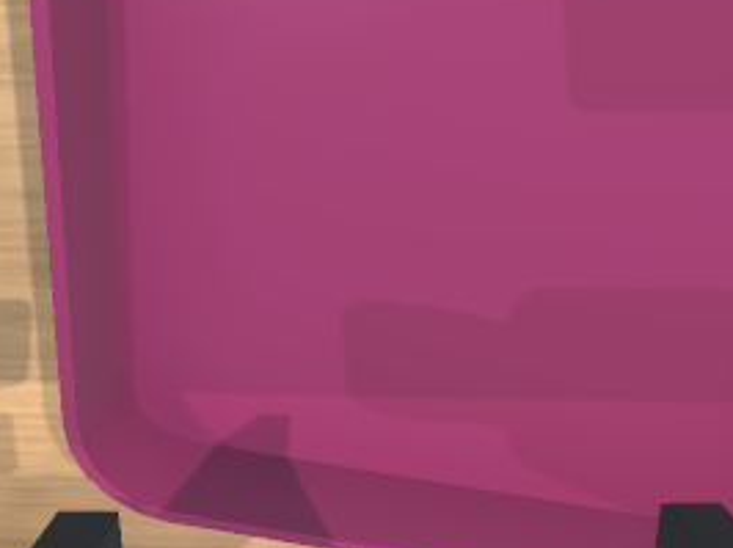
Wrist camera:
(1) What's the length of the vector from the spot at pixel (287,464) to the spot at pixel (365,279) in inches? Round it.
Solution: 3 inches.
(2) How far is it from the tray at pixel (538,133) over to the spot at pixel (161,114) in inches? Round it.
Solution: 4 inches.
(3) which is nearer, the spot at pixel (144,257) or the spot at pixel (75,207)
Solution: The spot at pixel (75,207).
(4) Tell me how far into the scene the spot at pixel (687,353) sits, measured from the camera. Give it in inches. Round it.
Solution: 9 inches.
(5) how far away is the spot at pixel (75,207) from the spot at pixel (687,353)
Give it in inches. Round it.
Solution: 7 inches.
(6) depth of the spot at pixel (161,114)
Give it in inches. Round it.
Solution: 8 inches.
